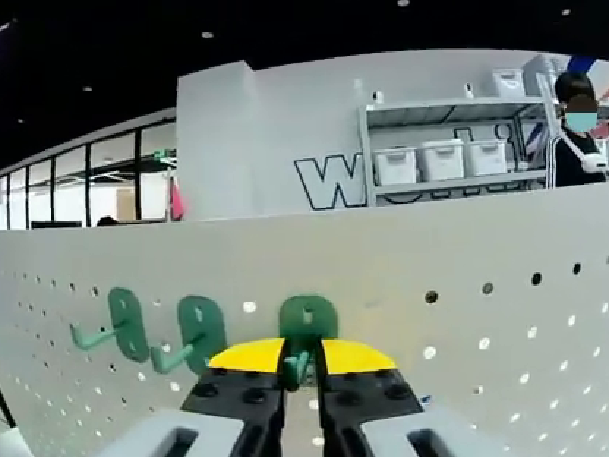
[request] Give the depth of the point at (495,308) relative to the camera. Give it in centimetres. Number only.
[reply] 11.3
[request] How far is the point at (356,85) to the point at (379,176)? Give it in centimetres. Number only.
[reply] 67.1
[request] Checking: how far is the point at (292,290) from my camera right now? Give it in centimetres. Number only.
[reply] 12.9
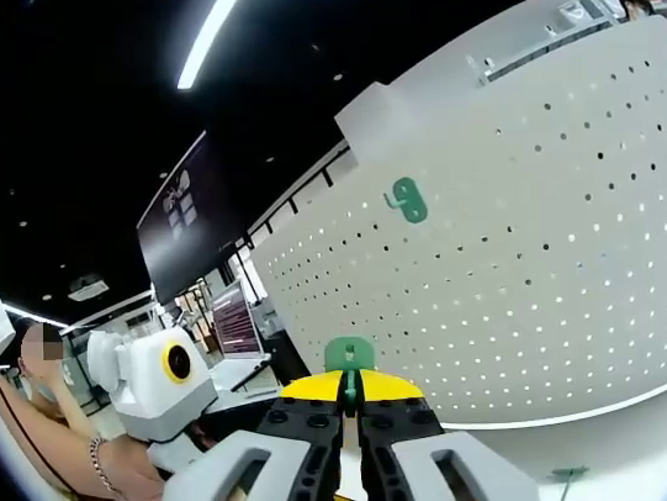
[request] Give the depth of the point at (176,58) relative to the camera. Give it in centimetres. Number only.
[reply] 136.8
[request] How far is the point at (453,68) to the point at (466,330)? Give it in centimetres. Number only.
[reply] 275.7
[request] Checking: how far is the point at (331,347) from my camera right now? Give it in centimetres. Number only.
[reply] 12.6
